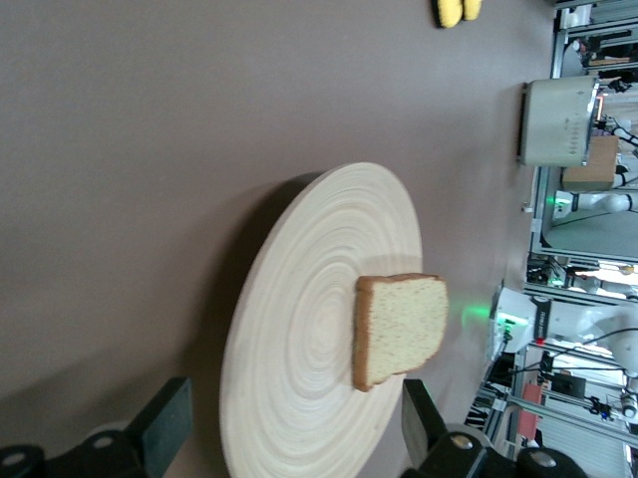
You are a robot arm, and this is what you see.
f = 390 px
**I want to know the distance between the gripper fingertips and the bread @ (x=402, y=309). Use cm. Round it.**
27

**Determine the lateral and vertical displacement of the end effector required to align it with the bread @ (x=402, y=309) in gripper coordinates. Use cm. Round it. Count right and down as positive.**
10, 3

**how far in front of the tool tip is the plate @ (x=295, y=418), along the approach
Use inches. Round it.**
6

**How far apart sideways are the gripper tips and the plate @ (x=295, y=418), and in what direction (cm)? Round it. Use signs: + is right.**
-1

